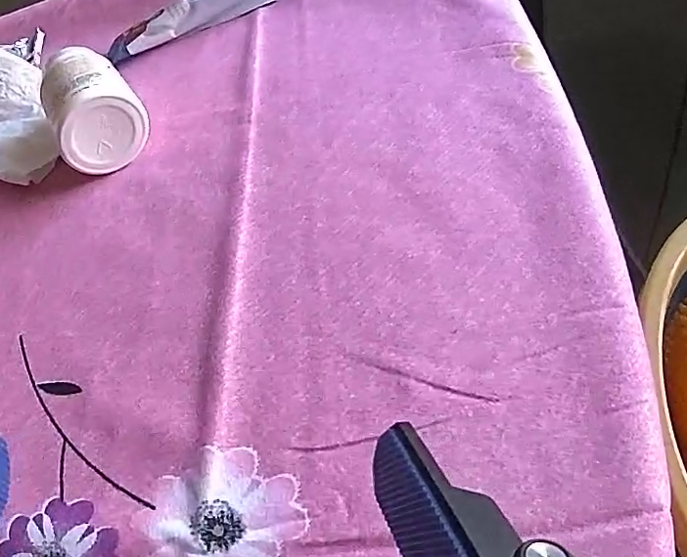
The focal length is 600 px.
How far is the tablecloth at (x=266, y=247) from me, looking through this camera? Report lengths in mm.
233 mm

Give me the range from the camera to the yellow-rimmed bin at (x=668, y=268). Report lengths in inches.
9.9 in

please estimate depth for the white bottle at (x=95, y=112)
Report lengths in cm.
25.6 cm

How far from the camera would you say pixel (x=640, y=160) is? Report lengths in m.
0.877 m

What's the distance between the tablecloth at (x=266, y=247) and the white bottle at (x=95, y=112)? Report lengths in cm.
10.8 cm

